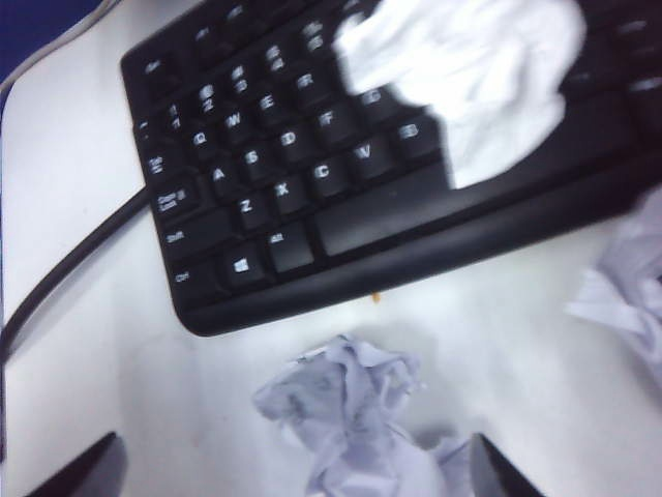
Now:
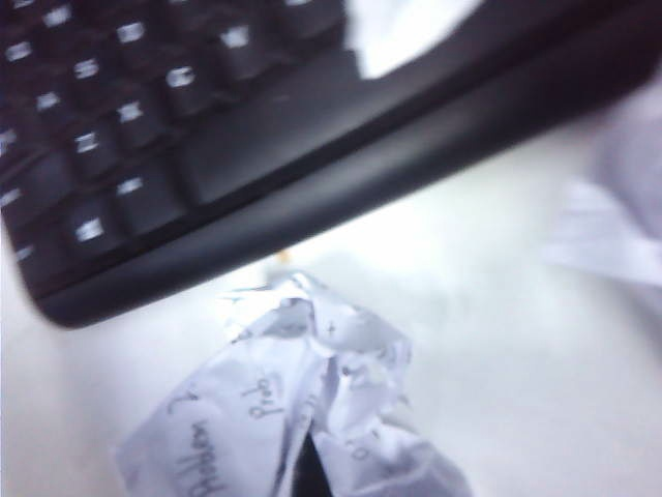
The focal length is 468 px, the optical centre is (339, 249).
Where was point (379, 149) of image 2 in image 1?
[455, 232]
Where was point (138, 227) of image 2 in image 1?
[278, 266]
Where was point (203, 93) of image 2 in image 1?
[336, 183]
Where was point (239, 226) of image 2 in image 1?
[350, 273]
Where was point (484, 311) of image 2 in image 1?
[519, 348]
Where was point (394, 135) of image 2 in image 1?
[467, 224]
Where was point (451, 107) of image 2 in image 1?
[506, 211]
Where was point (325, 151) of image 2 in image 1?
[418, 230]
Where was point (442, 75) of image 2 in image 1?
[502, 191]
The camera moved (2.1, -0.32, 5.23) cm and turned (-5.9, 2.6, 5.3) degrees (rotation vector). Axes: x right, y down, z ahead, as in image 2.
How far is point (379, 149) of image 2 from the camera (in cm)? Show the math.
In image 1: (455, 232)
Lens distortion: small
Without the rotation = (455, 232) rotated by (5.9, -2.6, -5.3) degrees = (429, 174)
Shift in x = 429 - 379 = 50 px
Pixels from centre = 429 - 339 = 90 px
Depth = (focal length * move right - pixels from centre * move ahead) / shift = (468 * 2.1 - 90 * 5.23) / 50 = (982.8 - 470.7) / 50 = 512.1 / 50 = 10.2 cm
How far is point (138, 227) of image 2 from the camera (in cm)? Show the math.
In image 1: (278, 266)
Lens distortion: small
Without the rotation = (278, 266) rotated by (5.9, -2.6, -5.3) degrees = (256, 224)
Shift in x = 256 - 138 = 118 px
Pixels from centre = 256 - 339 = -83 px
Depth = (focal length * move right - pixels from centre * move ahead) / shift = (468 * 2.1 - (-83) * 5.23) / 118 = (982.8 - (-434.09)) / 118 = 1416.89 / 118 = 12.0 cm
